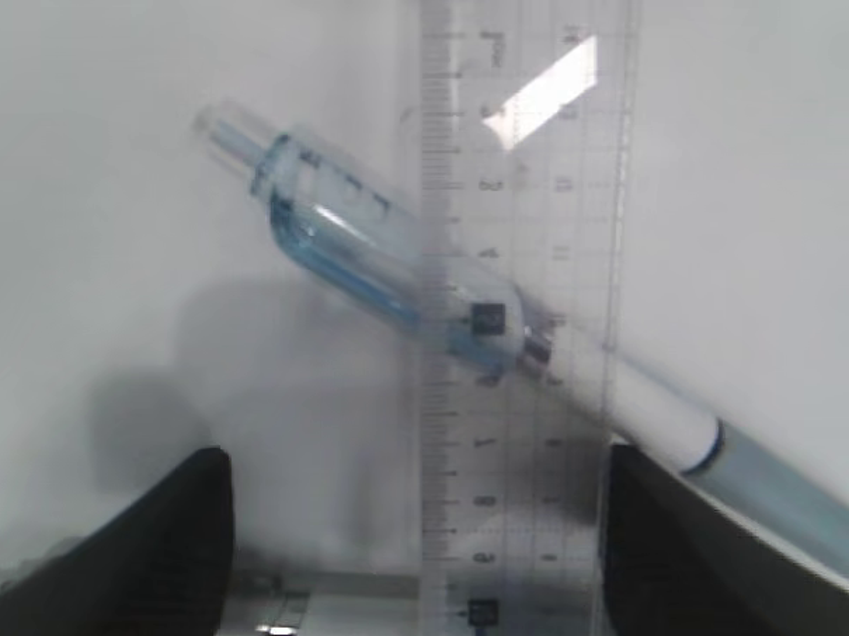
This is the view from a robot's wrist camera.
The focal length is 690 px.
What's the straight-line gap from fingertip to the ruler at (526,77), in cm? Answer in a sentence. The straight-line distance between the gripper tips and the ruler at (526,77) is 7.1 cm.
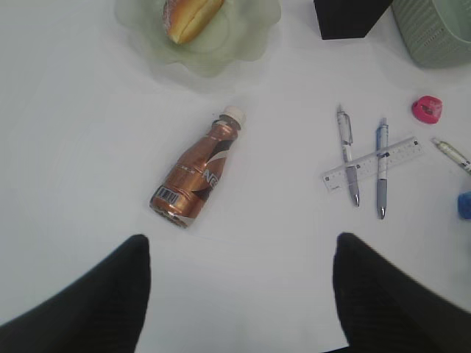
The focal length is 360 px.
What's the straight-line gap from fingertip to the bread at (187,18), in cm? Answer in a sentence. The straight-line distance between the gripper tips and the bread at (187,18) is 42.3 cm.
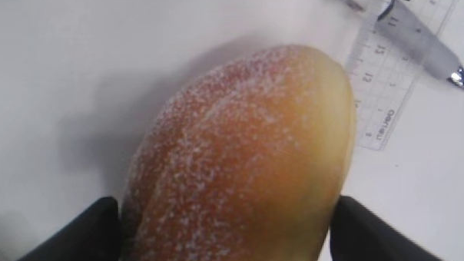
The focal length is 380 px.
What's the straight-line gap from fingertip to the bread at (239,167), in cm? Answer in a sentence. The straight-line distance between the gripper tips and the bread at (239,167) is 3.7 cm.
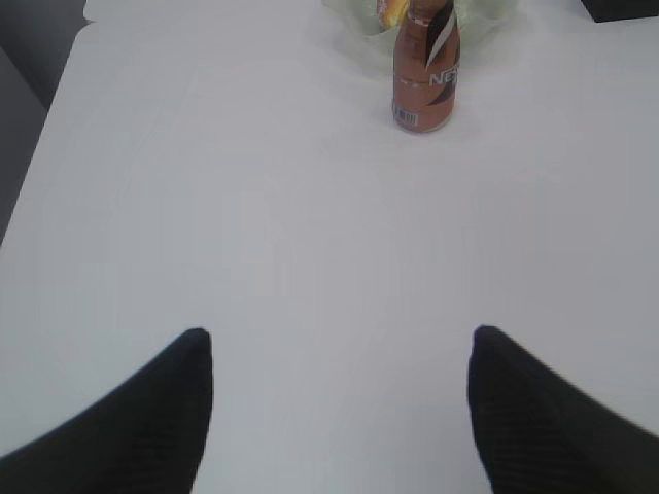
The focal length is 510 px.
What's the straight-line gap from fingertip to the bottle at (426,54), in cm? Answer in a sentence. The straight-line distance between the gripper tips and the bottle at (426,54) is 34.9 cm.
